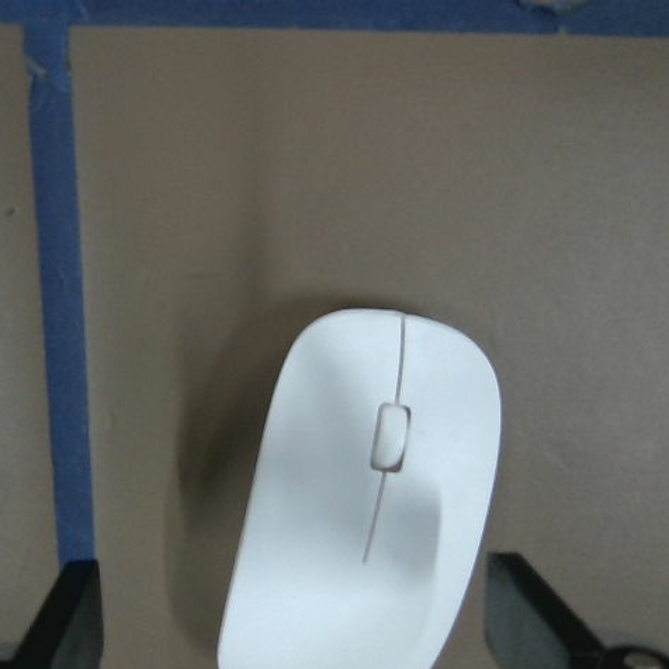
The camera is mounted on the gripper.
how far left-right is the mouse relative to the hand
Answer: right by 1.9cm
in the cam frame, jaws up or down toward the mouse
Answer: up
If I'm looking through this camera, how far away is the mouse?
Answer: 15.7cm
